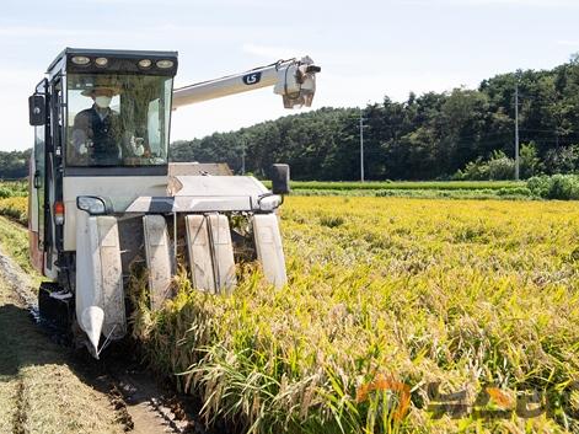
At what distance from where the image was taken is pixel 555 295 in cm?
613

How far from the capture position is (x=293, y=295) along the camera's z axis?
614 centimetres

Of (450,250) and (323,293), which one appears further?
(450,250)

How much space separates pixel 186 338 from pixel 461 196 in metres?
37.3

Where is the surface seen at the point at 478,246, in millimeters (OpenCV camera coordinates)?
(3968, 618, 14237)

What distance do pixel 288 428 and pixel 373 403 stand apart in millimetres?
709

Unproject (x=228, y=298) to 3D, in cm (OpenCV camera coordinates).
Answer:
(-56, 74, 619)

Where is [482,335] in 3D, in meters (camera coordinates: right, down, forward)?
(1.40, 0.86, 4.93)

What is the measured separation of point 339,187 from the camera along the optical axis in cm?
5701

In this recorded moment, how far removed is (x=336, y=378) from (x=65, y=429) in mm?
2072

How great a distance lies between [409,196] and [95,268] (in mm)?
37897

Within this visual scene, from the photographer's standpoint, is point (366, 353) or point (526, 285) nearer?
point (366, 353)

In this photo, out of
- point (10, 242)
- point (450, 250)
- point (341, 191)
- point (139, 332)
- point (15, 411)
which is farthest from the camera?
point (341, 191)

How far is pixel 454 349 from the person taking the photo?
4.91m

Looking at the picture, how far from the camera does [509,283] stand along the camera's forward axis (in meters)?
6.84

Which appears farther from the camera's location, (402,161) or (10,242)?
(402,161)

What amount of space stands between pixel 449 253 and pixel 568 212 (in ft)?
33.7

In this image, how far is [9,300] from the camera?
10.2 meters

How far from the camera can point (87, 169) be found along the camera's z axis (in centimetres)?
706

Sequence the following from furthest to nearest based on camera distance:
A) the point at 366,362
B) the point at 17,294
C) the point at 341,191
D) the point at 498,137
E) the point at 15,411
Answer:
the point at 498,137
the point at 341,191
the point at 17,294
the point at 15,411
the point at 366,362

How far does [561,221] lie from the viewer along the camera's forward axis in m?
16.5

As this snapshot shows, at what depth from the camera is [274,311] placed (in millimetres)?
5660

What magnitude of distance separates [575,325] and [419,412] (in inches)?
77.0
